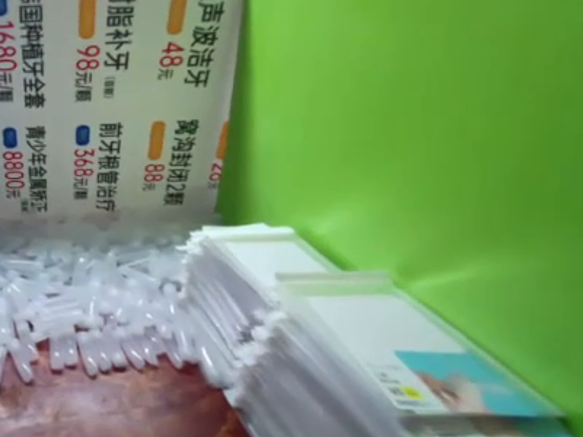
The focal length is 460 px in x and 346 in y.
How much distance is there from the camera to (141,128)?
76.6 cm

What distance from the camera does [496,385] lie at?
0.47 m

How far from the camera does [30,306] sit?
1.992 feet

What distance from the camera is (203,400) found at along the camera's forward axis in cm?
61.0

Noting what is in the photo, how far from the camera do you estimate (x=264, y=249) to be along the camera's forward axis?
0.63 metres

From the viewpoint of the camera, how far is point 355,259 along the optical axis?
2.056 feet

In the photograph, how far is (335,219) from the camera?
63.5cm

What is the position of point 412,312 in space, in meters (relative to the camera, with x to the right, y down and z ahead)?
(0.087, 0.104, 0.527)

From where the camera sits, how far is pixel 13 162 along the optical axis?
697mm

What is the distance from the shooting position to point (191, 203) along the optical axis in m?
0.93

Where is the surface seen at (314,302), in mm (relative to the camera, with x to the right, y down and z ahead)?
(16, 98, 499)
